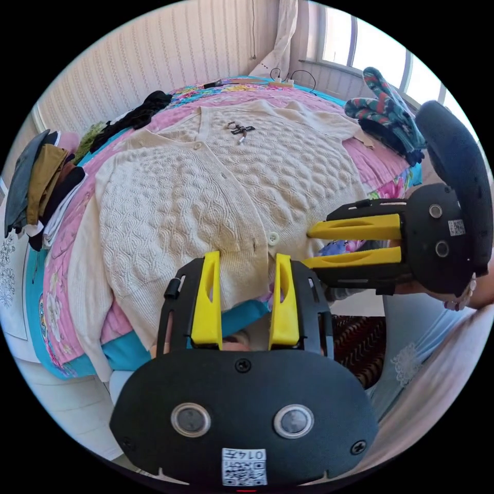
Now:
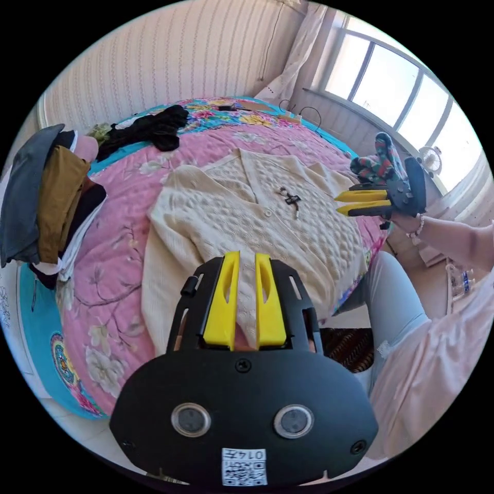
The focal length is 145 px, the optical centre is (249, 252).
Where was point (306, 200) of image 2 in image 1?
[264, 129]
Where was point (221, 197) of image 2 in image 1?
[160, 147]
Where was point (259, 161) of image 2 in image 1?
[219, 112]
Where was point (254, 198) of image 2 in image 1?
[194, 138]
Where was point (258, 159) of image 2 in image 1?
[219, 110]
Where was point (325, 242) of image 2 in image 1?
[280, 162]
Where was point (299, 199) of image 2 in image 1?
[253, 129]
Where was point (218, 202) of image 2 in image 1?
[156, 151]
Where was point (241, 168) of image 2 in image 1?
[198, 121]
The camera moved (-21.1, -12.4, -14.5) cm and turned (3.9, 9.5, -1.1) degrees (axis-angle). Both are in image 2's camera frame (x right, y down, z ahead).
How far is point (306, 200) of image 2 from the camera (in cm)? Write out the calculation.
Same point in image 1: (264, 129)
Lens distortion: too large to triangulate
Estimated depth ≈ 47.1 cm
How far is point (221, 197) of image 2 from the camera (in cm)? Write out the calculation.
Same point in image 1: (160, 147)
Lens distortion: too large to triangulate
Estimated depth ≈ 43.0 cm
